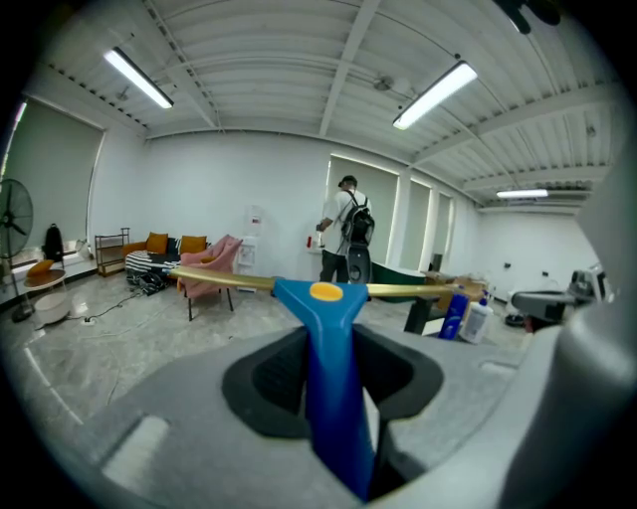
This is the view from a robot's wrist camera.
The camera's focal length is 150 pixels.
| the person at column 341, row 212/pixel column 266, row 194 farther from lens | pixel column 266, row 194 |
| pixel column 363, row 118 camera distance (m) | 1.74 |
| pixel column 430, row 211 observed depth (m) | 3.05 |
| lens-to-pixel column 412, row 191 distance (m) | 2.92 |
